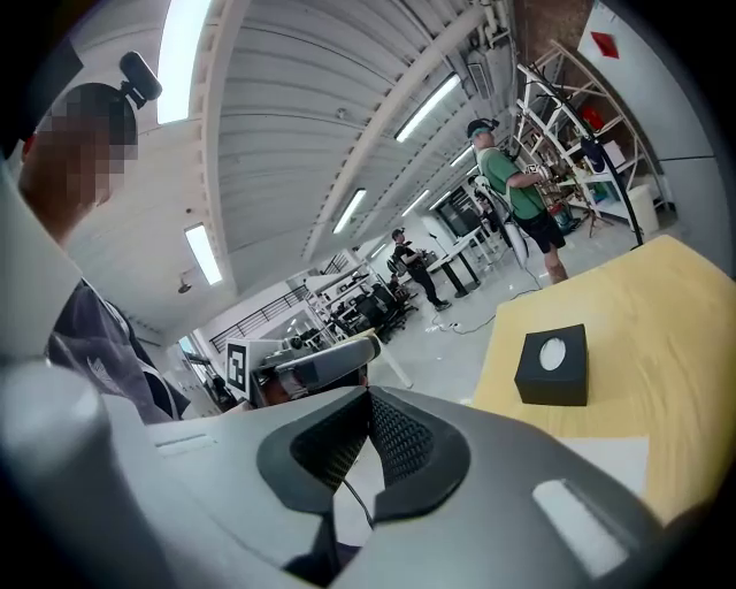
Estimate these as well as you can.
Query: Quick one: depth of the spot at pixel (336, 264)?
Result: 14.9 feet.
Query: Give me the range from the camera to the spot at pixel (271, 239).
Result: 9.2 feet.
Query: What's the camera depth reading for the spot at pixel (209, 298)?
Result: 9.0 feet.
